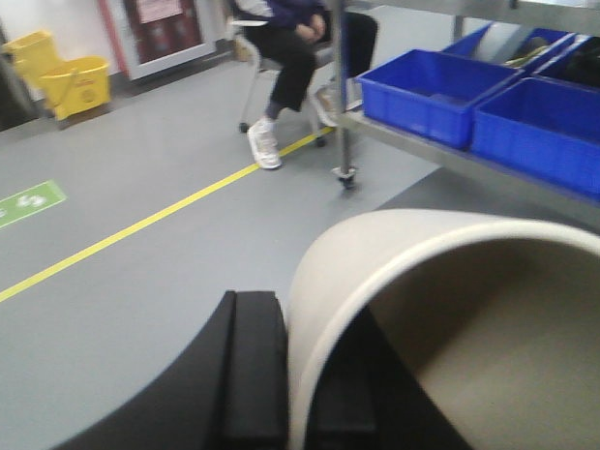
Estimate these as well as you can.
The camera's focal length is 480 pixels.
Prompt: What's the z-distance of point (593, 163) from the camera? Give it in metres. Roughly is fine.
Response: 1.23 m

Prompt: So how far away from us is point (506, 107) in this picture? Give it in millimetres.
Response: 1561 mm

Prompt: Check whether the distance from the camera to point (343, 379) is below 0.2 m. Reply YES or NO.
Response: YES

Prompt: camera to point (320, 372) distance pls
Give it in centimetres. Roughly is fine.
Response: 8 cm

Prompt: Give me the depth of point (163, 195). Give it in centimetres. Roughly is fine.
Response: 225 cm

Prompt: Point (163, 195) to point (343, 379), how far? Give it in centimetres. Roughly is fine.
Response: 227 cm

